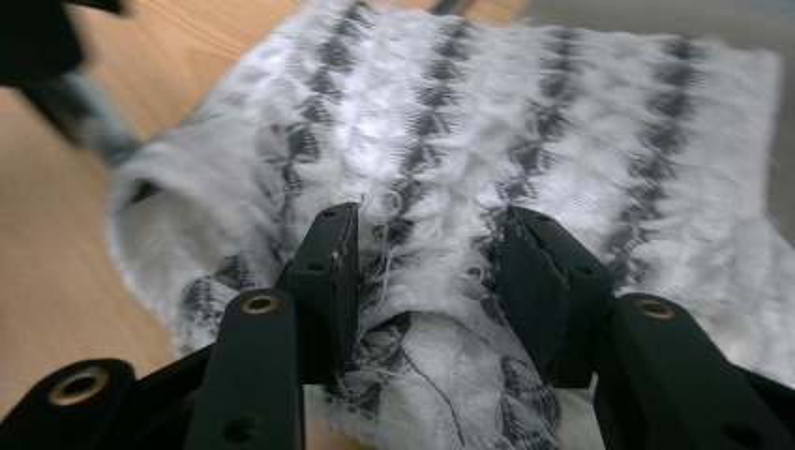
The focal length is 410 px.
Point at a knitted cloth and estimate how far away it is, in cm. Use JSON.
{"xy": [524, 141], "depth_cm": 10.7}
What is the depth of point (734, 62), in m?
0.106
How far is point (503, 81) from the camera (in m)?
0.117
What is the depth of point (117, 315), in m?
0.111
